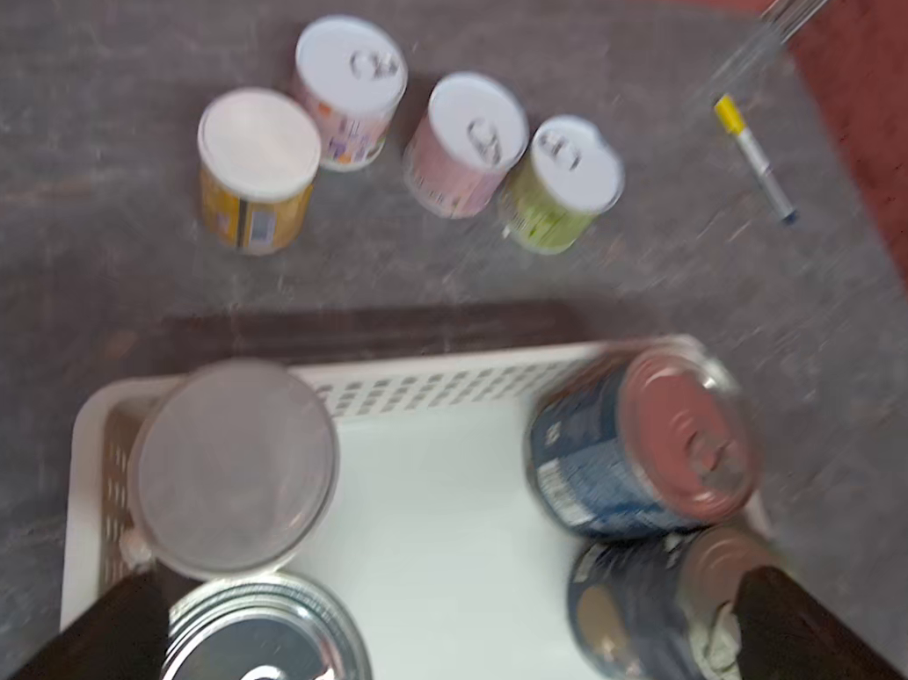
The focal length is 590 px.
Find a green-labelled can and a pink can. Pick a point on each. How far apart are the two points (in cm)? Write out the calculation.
Green-labelled can: at (564, 185), depth ≈ 42.2 cm
Pink can: at (470, 138), depth ≈ 41.0 cm
Offset in the image plane ≈ 7.3 cm
Depth offset = 42.2 - 41.0 = 1.2 cm
Distance = sqrt(offset in the image plane^2 + depth offset^2) = sqrt(7.3^2 + 1.2^2) = 7.4 cm
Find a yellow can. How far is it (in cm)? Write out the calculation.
Pixel: (259, 141)
Edges: (259, 89), (259, 254)
Size in the image = 254 - 89 = 165 px
Real size ≈ 9.5 cm
Depth = focal length * real size / size in the image = 590 * 9.5 / 165 = 34.0 cm
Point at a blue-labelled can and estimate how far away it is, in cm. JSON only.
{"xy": [641, 456], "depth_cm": 29.1}
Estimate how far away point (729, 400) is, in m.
0.327
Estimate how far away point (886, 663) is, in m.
0.072
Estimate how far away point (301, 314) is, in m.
0.379
